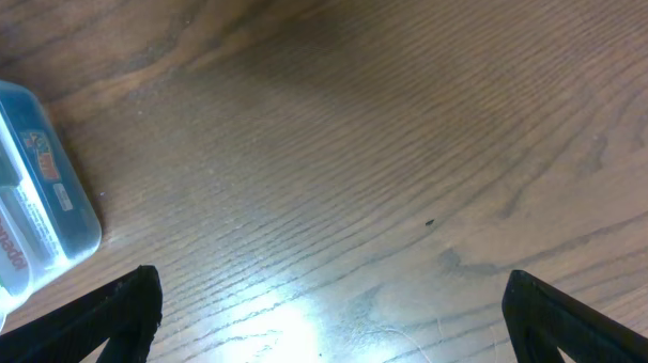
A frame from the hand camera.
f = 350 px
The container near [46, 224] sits 6.9 in from the gripper's fingertips.
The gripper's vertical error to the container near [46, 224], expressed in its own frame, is 1.3 in down.
